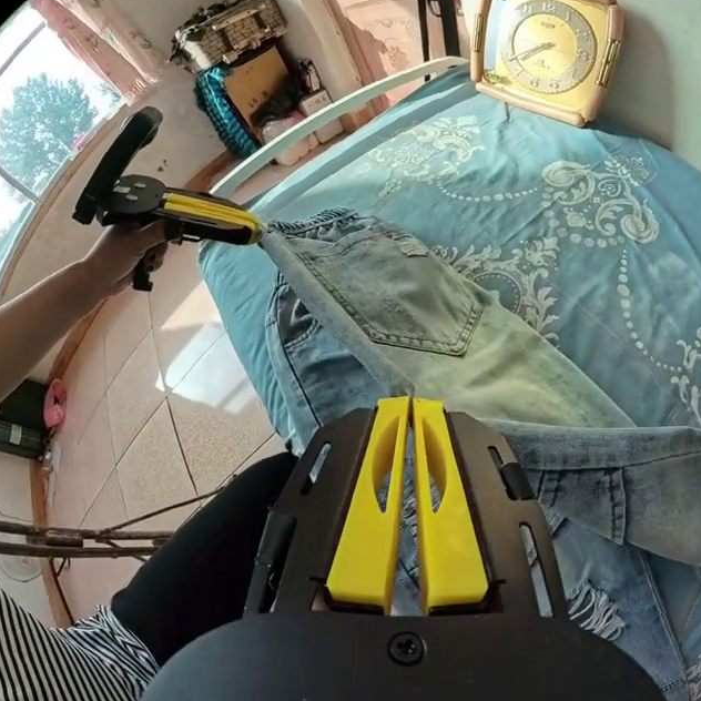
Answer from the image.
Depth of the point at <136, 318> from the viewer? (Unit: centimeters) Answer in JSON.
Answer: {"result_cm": 205.0}
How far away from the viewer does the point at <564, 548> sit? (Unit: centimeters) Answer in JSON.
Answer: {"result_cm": 22.5}
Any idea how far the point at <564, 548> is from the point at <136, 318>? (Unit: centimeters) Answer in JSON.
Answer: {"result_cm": 259.7}
